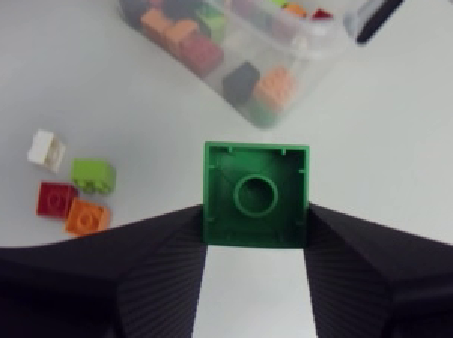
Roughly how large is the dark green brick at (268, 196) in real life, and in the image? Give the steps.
Actual size ≈ 3.0 cm
Edge pixels: (203, 196), (307, 196)
Size in the image = 307 − 203 = 104 px
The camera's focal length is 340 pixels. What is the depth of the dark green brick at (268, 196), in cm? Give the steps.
Depth = focal length × actual size / size in the image = 340 × 3.0 / 104 = 9.8 cm
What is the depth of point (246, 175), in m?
0.104
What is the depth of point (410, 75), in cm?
37.7
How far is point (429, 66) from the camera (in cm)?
38.8
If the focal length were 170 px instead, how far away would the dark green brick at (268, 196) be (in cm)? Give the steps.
Depth = focal length × actual size / size in the image = 170 × 3.0 / 104 = 4.9 cm
